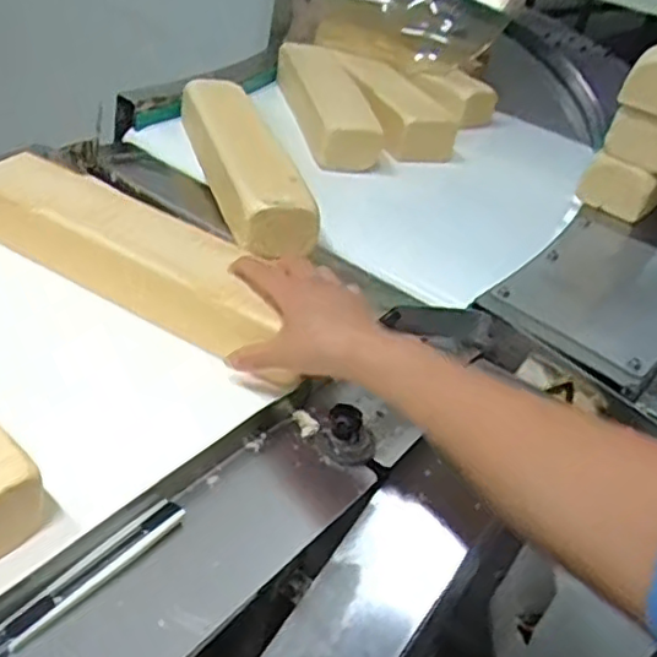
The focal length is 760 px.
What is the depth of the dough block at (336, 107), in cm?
101.6
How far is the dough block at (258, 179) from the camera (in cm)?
83.1
